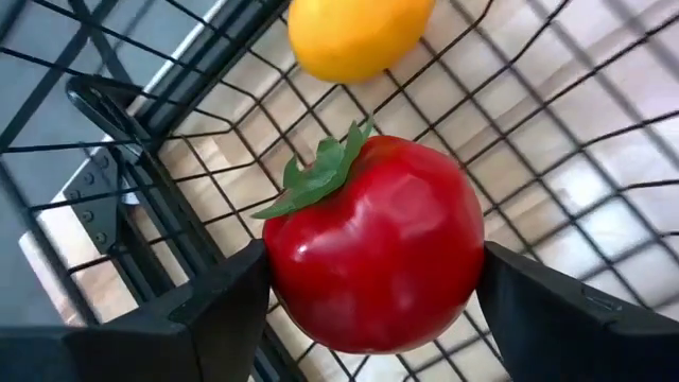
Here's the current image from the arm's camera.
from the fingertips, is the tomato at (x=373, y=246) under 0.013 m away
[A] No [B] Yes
[A]

